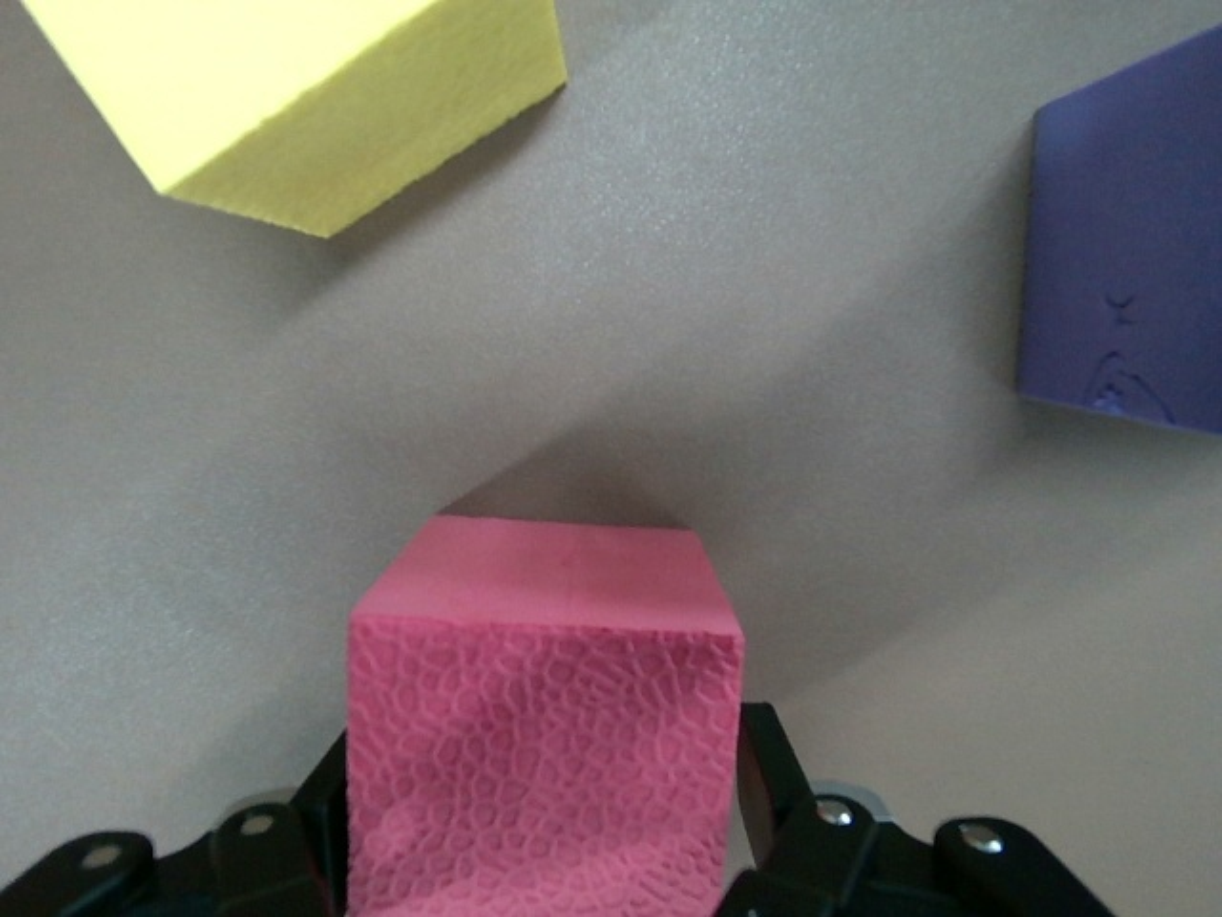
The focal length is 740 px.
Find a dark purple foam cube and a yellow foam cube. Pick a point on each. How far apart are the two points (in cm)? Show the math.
Dark purple foam cube: pixel (1127, 256), depth ≈ 12.1 cm
Yellow foam cube: pixel (316, 86), depth ≈ 9.7 cm
Difference in the image plane ≈ 12.5 cm
Depth difference = 12.1 - 9.7 = 2.4 cm
Distance = √(difference in the image plane² + depth difference²) = √(12.5² + 2.4²) = 12.7 cm
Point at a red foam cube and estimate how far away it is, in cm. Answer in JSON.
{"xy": [545, 717], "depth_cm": 11.0}
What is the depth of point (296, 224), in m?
0.134
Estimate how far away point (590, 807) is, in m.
0.112
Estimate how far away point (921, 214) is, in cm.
15.2
